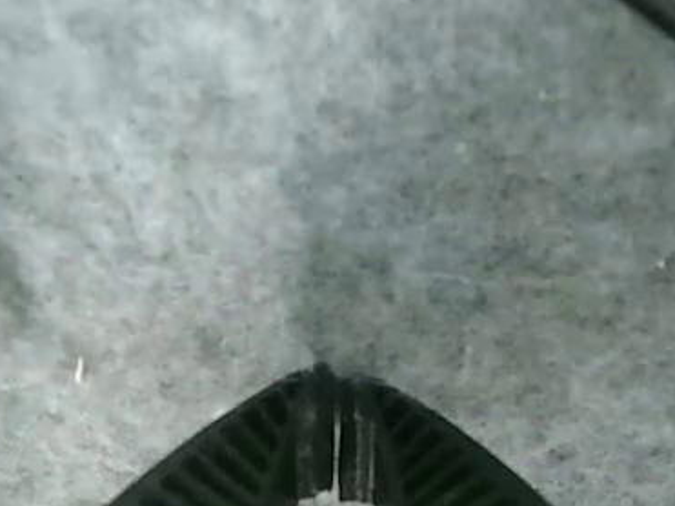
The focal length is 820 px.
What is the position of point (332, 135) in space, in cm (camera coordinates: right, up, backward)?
(-0.1, 1.5, -10.4)

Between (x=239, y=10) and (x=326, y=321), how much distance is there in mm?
45

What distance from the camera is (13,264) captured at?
0.119 meters

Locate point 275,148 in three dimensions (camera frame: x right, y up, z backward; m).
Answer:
(-0.008, 0.013, -0.105)

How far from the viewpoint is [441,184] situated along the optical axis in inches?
4.14

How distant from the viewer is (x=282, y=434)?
0.357ft

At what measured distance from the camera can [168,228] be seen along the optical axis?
113 mm

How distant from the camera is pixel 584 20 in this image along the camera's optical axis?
0.093m

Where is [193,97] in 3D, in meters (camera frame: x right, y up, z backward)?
(-0.018, 0.019, -0.103)

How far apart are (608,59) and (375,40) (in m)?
0.027

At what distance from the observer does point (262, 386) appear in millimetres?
126

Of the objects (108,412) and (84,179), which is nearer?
(84,179)

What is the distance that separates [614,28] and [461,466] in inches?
2.17

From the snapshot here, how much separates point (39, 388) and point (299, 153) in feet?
0.195

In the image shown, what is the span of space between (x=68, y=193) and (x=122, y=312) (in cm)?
2.0

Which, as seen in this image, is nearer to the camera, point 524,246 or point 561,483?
point 524,246

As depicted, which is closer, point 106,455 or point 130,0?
point 130,0

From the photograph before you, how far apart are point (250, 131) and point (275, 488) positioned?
0.145ft

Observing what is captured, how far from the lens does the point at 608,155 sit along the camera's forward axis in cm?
10.1

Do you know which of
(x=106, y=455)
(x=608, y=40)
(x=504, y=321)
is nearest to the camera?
(x=608, y=40)

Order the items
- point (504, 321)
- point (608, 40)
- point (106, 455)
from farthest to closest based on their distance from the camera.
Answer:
point (106, 455) → point (504, 321) → point (608, 40)

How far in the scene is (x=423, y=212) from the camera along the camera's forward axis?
10.8 cm

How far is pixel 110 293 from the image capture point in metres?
0.120
